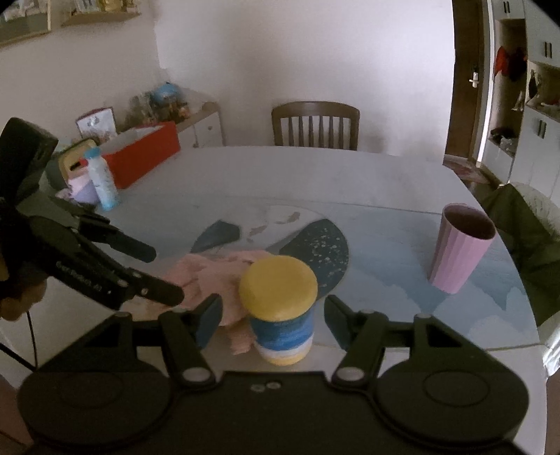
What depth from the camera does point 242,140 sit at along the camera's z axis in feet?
4.73

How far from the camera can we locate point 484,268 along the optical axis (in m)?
0.32

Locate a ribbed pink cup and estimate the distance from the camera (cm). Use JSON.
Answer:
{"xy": [461, 248], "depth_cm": 24.5}

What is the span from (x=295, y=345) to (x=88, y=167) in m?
0.59

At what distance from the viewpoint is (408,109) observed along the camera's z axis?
1127mm

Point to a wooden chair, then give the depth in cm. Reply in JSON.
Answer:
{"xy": [314, 124], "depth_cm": 129.3}

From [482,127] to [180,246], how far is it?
10.722ft

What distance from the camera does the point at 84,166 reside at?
25.49 inches

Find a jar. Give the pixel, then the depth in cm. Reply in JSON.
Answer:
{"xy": [280, 311], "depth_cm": 18.1}

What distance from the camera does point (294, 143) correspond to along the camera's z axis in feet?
4.48

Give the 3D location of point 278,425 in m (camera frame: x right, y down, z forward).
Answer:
(0.000, 0.035, 0.040)

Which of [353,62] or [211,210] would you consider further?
[353,62]

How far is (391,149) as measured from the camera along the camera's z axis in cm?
130.0

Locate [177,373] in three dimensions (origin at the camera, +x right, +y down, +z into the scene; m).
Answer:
(-0.025, 0.034, 0.056)

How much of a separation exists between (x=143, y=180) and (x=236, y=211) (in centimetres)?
36.8

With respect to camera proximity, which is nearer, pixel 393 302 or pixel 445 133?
pixel 393 302

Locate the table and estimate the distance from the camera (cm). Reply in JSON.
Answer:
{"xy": [349, 175], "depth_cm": 57.8}

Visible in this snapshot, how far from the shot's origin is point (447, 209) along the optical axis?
0.904ft

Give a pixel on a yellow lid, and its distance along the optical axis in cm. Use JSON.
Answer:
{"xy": [278, 288], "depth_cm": 19.3}

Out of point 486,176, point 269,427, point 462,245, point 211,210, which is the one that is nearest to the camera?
point 269,427

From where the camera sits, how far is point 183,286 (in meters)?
0.26

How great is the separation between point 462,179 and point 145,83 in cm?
282.4
